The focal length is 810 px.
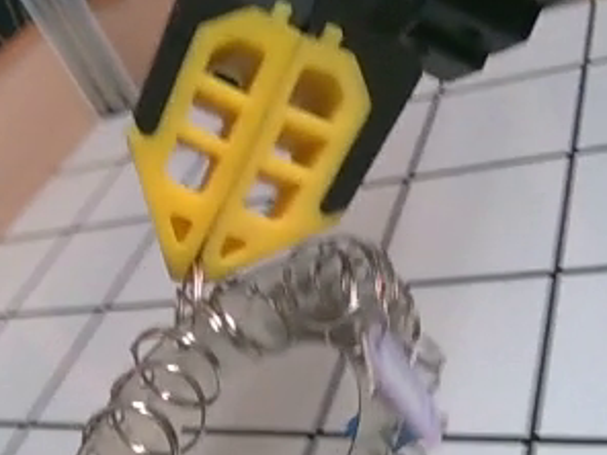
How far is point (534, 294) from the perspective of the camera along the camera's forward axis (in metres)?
0.401

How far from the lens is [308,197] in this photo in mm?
175

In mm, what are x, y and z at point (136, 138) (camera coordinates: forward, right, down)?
(168, -35, -19)

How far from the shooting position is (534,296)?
400 millimetres

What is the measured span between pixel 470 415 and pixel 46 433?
0.827ft

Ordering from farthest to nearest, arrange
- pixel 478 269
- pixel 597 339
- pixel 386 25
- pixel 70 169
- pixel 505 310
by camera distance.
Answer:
1. pixel 70 169
2. pixel 478 269
3. pixel 505 310
4. pixel 597 339
5. pixel 386 25

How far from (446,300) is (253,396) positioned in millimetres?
111

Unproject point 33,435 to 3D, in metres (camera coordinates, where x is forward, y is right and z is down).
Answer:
(0.469, -0.160, 0.124)

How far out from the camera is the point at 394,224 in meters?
0.492

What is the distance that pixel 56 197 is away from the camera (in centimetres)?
73.6

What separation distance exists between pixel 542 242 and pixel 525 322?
0.187 ft

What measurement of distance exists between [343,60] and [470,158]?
36.3 centimetres

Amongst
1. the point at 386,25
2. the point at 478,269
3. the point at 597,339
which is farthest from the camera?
the point at 478,269

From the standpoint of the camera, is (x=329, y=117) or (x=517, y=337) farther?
(x=517, y=337)

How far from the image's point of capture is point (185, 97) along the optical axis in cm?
16.5

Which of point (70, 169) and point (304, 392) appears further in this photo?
point (70, 169)

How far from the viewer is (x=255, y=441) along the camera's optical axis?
15.60 inches

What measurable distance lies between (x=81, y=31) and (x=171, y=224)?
0.755 meters

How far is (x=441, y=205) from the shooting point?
48.8 centimetres

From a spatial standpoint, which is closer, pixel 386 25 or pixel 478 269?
pixel 386 25

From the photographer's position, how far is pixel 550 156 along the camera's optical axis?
483 mm

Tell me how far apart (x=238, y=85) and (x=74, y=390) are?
0.362 meters

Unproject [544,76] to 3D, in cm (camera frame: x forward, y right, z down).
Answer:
(55.5, 16.0, -10.0)
